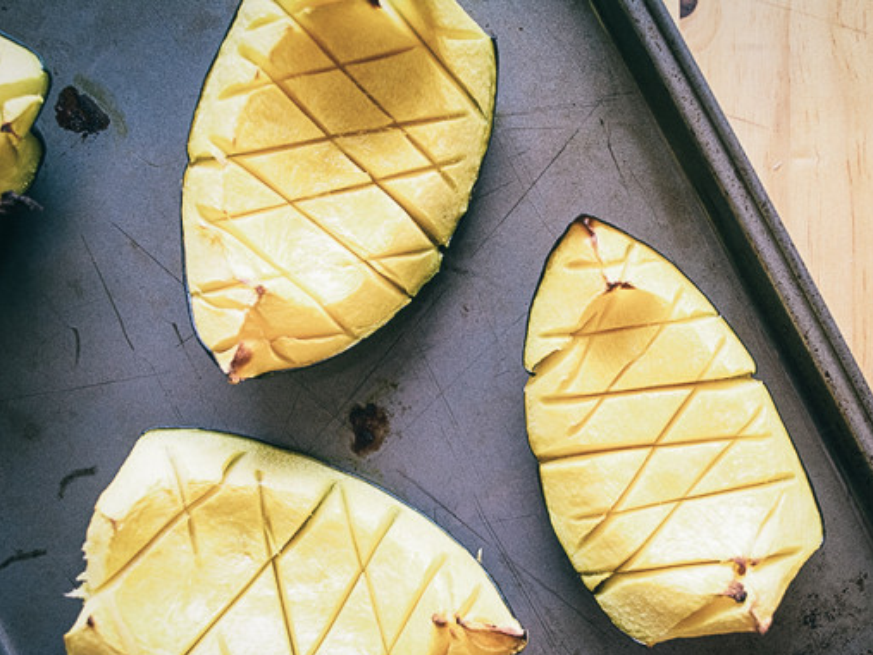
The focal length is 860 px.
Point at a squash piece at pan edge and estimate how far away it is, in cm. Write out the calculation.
Position in the image: (269, 598)
Edges: (83, 574), (524, 633)
Apparent size = sqrt((524 - 83)**2 + (633 - 574)**2) = 445 px
Physical size ~ 13.5 cm
Depth = focal length * physical size / apparent size = 860 * 13.5 / 445 = 26.1 cm
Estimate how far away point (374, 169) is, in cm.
27.2
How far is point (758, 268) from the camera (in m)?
0.298
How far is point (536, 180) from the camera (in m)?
0.307
